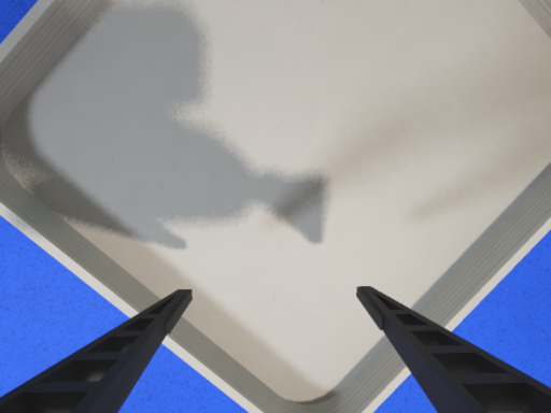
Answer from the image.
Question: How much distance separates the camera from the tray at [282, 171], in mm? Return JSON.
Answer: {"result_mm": 169}

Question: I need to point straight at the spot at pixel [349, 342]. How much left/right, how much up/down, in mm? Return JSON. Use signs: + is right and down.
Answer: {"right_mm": 48, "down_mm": 55}

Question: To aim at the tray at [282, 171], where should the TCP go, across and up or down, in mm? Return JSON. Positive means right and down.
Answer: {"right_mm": 5, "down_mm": -54}

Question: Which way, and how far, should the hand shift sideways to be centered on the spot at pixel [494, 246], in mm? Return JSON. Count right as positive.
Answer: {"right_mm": 134}

